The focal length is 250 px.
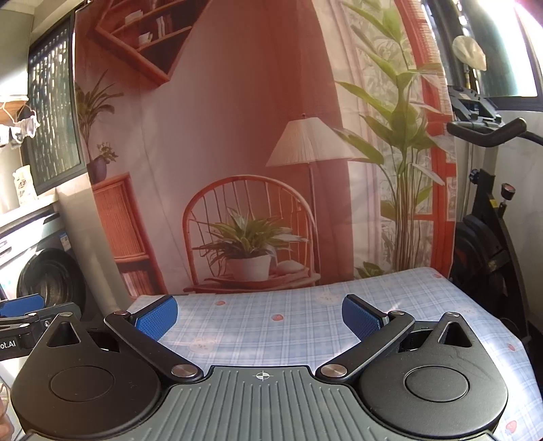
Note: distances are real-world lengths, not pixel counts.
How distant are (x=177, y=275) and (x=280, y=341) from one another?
1.574ft

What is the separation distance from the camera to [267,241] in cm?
76.7

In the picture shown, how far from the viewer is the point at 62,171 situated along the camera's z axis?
4.445 ft

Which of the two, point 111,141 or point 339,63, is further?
point 111,141

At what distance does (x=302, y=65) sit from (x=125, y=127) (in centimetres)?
56.5

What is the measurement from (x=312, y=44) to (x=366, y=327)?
2.376 feet

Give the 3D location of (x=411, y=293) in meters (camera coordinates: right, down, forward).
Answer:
(0.377, 0.141, 0.541)

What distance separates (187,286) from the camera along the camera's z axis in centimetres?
85.9

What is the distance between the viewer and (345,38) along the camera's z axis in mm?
518

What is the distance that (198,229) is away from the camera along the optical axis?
0.772 m

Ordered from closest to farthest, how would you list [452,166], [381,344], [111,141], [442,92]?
[381,344]
[442,92]
[452,166]
[111,141]

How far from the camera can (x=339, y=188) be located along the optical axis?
27.05 inches

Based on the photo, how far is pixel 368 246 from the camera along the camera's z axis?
748mm

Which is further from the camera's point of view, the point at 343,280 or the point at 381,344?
the point at 343,280

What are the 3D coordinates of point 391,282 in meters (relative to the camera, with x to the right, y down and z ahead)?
(0.355, 0.122, 0.613)

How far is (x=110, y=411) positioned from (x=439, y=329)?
0.099 meters

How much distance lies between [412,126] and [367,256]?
1.425 feet

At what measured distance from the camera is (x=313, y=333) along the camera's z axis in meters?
0.511

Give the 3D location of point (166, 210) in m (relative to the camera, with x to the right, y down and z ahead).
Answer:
(-0.295, -0.083, 0.759)

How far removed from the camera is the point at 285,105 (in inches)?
24.13

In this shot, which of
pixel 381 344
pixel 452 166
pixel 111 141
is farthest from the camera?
pixel 111 141

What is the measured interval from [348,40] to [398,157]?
0.371 m

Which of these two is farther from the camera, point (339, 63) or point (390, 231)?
point (390, 231)
